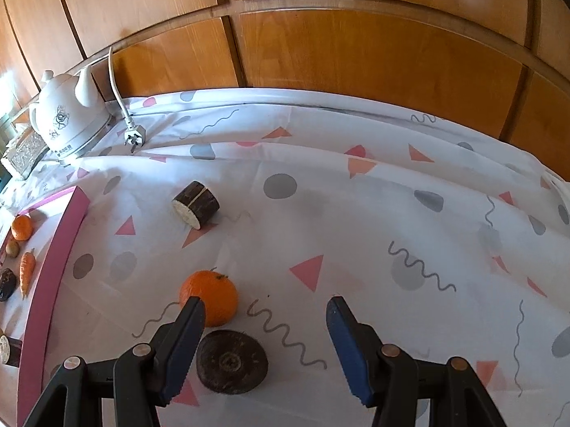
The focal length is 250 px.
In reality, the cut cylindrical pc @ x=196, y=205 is 3.4cm wide.
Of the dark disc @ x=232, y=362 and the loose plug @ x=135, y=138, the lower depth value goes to the dark disc.
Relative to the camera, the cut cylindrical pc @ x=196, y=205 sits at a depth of 19.6cm.
